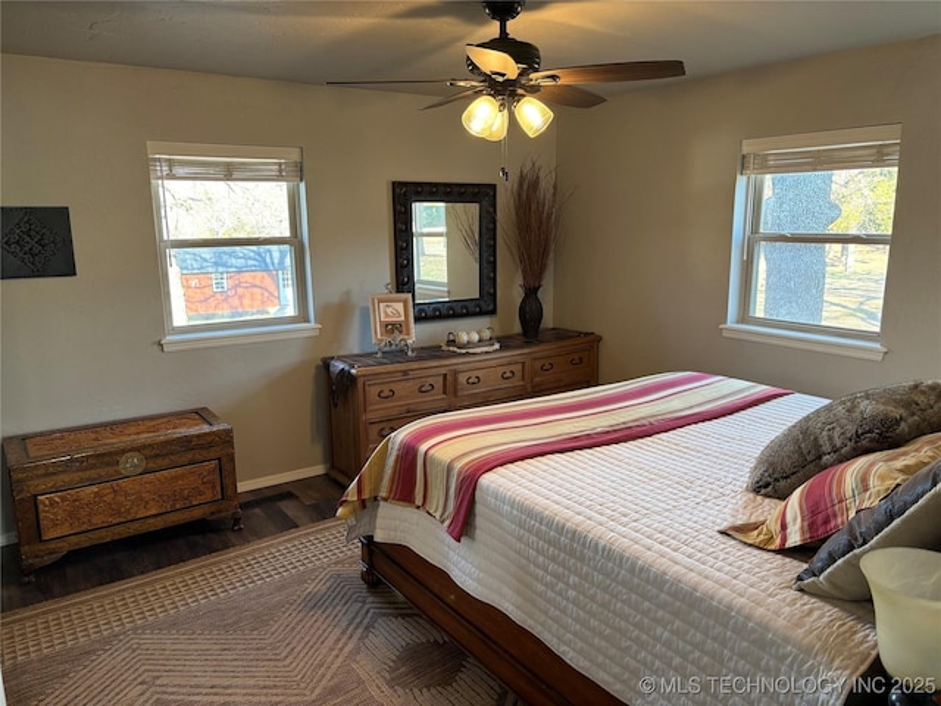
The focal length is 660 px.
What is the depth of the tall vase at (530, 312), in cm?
453.5
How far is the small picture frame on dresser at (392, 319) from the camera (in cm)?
393.0
